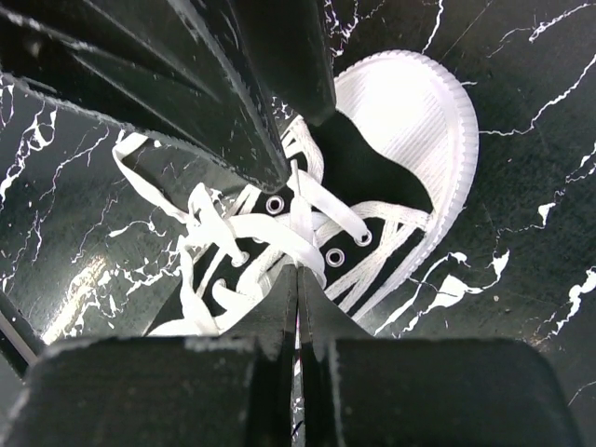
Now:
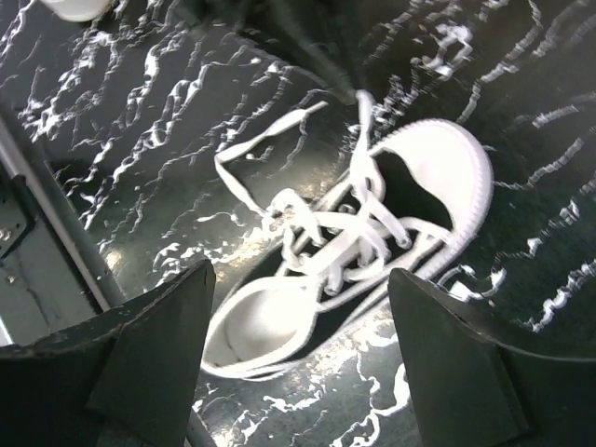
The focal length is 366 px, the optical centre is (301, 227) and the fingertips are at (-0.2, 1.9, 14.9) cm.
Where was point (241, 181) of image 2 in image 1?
[152, 178]
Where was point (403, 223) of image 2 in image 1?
[360, 211]
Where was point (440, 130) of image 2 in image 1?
[400, 68]
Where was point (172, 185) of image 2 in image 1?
[71, 195]
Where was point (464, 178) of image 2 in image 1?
[440, 132]
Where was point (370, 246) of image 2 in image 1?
[315, 253]
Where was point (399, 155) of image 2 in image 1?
[344, 113]
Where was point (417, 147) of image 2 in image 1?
[368, 98]
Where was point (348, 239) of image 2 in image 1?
[274, 253]
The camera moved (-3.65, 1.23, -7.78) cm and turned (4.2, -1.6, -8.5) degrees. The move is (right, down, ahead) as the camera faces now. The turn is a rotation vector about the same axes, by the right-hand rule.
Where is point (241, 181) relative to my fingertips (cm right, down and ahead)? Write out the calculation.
In image 1: (152, 178)
Lens distortion: small
Without the rotation = (152, 178) rotated by (-4.2, 1.6, 8.5) degrees = (172, 185)
Shift in x = 172 − 241 = -69 px
Pixels from centre = 172 − 301 = -129 px
Depth = (focal length × move right − pixels from centre × move ahead) / shift = (366 × (-3.65) − (-129) × (-7.78)) / (-69) = (-1335.9 − 1003.62) / (-69) = -2339.52 / (-69) = 33.9 cm
Right of the camera = (x − centre x) × depth / focal length = (241 − 301) × 33.9 / 366 = -5.6 cm
Down from the camera = (y − centre y) × depth / focal length = (181 − 227) × 33.9 / 366 = -4.3 cm
Offset = (right, down, depth) − fingertips = (-5.6, -4.3, 33.9) − (-0.2, 1.9, 14.9) = (-5.4, -6.2, 19.0) cm
Between the fingers? no
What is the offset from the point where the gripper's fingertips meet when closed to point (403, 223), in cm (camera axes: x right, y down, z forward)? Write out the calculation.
In image 1: (360, 211)
Lens distortion: small
Without the rotation = (360, 211) rotated by (-4.2, 1.6, 8.5) degrees = (370, 247)
Shift in x = 370 − 403 = -33 px
Pixels from centre = 370 − 301 = 69 px
Depth = (focal length × move right − pixels from centre × move ahead) / shift = (366 × (-3.65) − 69 × (-7.78)) / (-33) = (-1335.9 − (-536.82)) / (-33) = -799.08 / (-33) = 24.2 cm
Right of the camera = (x − centre x) × depth / focal length = (403 − 301) × 24.2 / 366 = 6.7 cm
Down from the camera = (y − centre y) × depth / focal length = (223 − 227) × 24.2 / 366 = -0.3 cm
Offset = (right, down, depth) − fingertips = (6.7, -0.3, 24.2) − (-0.2, 1.9, 14.9) = (6.9, -2.2, 9.3) cm
Between the fingers? no
